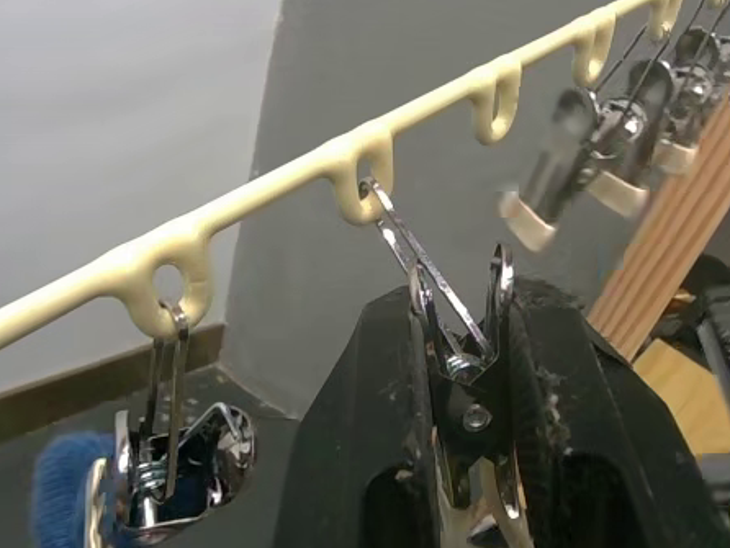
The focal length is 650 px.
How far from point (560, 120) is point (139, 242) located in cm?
11.4

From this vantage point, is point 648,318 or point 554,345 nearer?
point 554,345

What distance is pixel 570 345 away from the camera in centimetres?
7.9

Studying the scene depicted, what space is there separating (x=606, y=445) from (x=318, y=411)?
0.032 meters

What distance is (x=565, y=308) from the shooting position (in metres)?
0.088

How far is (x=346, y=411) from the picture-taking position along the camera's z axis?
0.240ft

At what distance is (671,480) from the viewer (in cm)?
6.1

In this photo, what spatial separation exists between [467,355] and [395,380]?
19mm

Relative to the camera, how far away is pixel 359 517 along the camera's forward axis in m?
0.062

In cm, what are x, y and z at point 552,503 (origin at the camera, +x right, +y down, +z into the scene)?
(2.0, 2.4, 6.6)

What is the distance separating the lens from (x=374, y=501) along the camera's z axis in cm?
6.5

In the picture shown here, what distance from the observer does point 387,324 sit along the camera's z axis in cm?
8.8

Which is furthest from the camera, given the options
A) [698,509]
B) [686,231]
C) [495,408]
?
[686,231]

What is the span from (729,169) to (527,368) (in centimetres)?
40.1

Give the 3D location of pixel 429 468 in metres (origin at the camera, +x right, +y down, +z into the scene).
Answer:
(0.007, 0.020, 0.066)

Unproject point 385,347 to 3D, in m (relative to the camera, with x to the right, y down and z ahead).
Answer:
(0.003, 0.009, 0.083)

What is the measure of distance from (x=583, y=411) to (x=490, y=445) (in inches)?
0.92

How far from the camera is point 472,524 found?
8.6cm

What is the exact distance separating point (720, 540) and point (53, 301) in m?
0.094

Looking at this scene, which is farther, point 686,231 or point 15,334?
point 686,231

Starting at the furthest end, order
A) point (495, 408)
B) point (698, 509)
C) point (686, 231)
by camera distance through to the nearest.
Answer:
point (686, 231), point (495, 408), point (698, 509)

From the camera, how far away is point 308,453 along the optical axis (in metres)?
0.069
